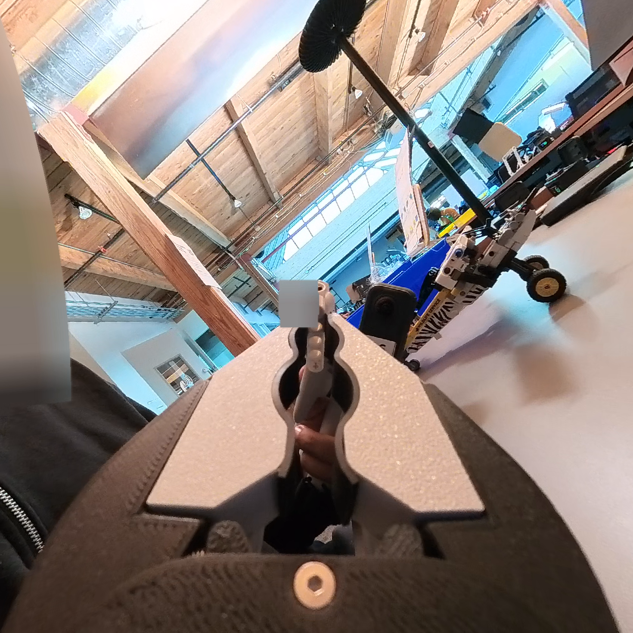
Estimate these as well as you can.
[request] Depth reading at the disc at column 333, row 23? Use m. Tell me briefly.
[reply] It's roughly 1.73 m from the lens.
[request] Work out whether the surface at column 244, row 46 or the zebra-striped wheeled toy vehicle at column 481, row 271 is the more distant one. Tell me briefly.
[reply] Farther: the surface at column 244, row 46
[request] How much deeper does the surface at column 279, row 24 sit in the image than the surface at column 401, row 196? Use m. Tell me briefly.
[reply] The surface at column 279, row 24 sits 0.83 m further back.
[request] the surface at column 66, row 82 further from lens than the surface at column 463, row 489
Yes or no?
[reply] Yes.
[request] Straight-line distance, the disc at column 333, row 23 to the surface at column 215, row 291? Use m. Tell me briefly.
[reply] The distance is about 1.46 m.
